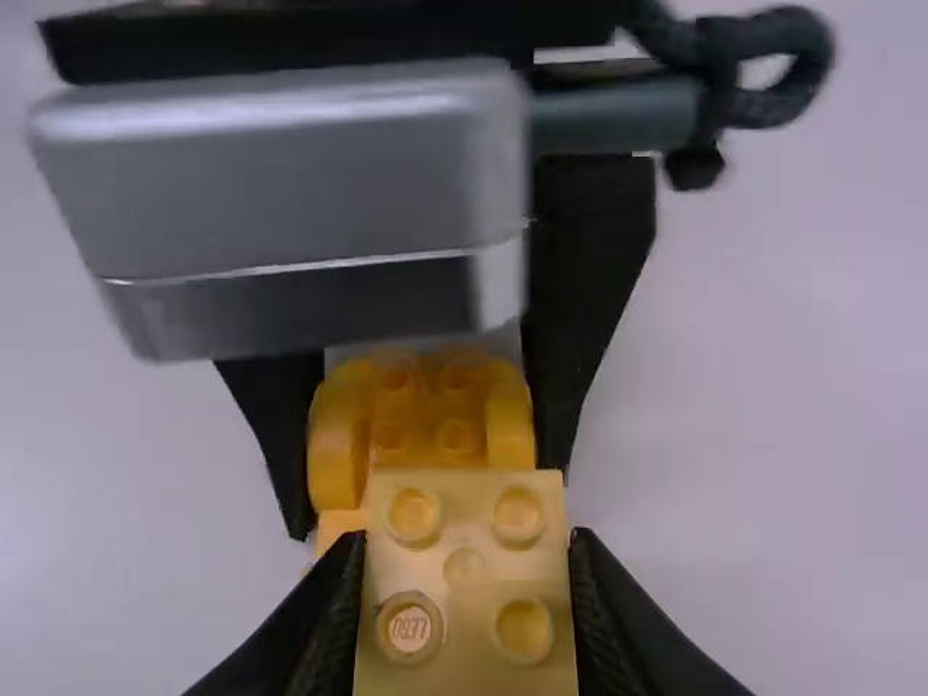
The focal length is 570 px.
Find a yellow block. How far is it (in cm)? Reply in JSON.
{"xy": [466, 601], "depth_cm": 8.4}
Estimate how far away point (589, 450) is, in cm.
16.7
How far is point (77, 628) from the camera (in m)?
0.15
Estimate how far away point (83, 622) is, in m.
0.15
